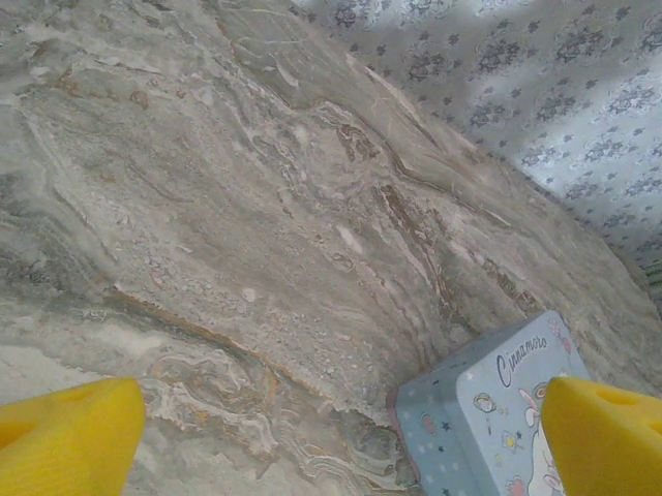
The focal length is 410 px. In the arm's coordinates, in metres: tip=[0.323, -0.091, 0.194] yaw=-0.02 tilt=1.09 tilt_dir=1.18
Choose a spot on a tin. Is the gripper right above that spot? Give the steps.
Tin: pixel (497, 413)
Going straight down, the gripper lands at: (156, 448)
Offset right in the image: about 0.200 m
Offset up in the image: about 0.026 m
Image right, in the arm's axes = (cos(yaw), sin(yaw)) = (cos(-0.02), sin(-0.02)) = (1.000, -0.020)
Image up, in the arm's axes = (-sin(yaw), cos(yaw)) = (0.020, 1.000)
Move = offset right * image right + offset up * image up = 0.200 * (1.000, -0.020) + 0.026 * (0.020, 1.000) = (0.201, 0.022) m
Target = tip + move = (0.323, -0.091) + (0.201, 0.022) = (0.524, -0.069) m
Length of the move = sqrt(0.201^2 + 0.022^2) = 0.202 m
Lined up (within 0.02 m)? 0.202 >= 0.02, so no
